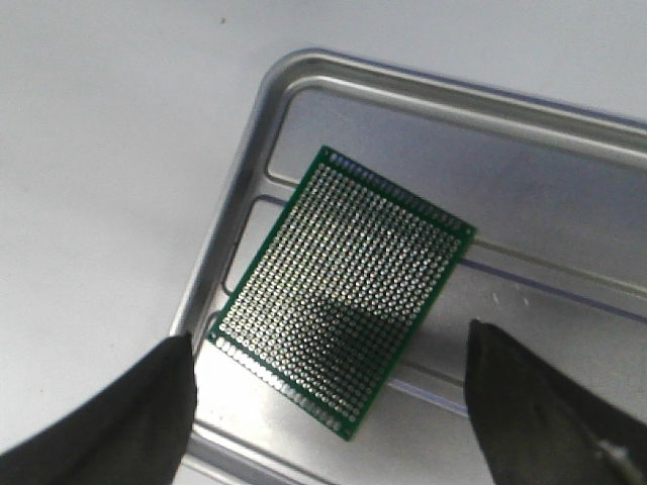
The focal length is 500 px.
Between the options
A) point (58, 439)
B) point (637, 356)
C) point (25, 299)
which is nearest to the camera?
point (58, 439)

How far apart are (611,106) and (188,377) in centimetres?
15.4

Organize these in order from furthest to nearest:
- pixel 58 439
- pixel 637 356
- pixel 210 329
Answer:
1. pixel 210 329
2. pixel 637 356
3. pixel 58 439

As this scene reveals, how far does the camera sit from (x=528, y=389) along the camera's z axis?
0.279 feet

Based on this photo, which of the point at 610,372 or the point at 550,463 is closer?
the point at 550,463

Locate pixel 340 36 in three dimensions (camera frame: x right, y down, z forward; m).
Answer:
(0.007, -0.073, 0.188)

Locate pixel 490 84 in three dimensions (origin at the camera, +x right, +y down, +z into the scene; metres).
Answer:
(0.059, -0.051, 0.173)

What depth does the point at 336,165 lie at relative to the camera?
17.7 cm

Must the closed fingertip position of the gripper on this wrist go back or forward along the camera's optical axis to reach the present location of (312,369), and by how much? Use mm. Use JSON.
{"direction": "forward", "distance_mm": 51}

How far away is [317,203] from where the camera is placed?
177 mm

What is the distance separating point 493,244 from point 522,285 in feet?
0.051

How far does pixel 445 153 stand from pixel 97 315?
0.464 ft

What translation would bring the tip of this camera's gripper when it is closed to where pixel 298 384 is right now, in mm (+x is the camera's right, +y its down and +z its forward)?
(-10, 20, 52)

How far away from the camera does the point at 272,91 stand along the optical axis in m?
0.183

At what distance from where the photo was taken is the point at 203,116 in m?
0.194

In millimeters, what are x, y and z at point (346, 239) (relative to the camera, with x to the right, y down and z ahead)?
(9, 3, 173)

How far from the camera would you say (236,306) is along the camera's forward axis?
17.7 cm

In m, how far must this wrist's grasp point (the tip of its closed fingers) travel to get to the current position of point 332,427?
0.057

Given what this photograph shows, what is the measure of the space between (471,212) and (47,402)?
17.0cm

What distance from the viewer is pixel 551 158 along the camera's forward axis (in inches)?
6.47

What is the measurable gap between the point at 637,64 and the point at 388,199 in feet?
0.303

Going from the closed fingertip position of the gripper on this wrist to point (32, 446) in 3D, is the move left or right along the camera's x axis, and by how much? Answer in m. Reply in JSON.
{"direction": "left", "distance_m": 0.045}

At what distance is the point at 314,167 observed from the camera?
0.179 m

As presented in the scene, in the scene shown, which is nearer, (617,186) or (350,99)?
(617,186)

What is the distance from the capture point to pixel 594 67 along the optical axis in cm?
16.8

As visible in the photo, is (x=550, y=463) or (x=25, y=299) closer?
(x=550, y=463)
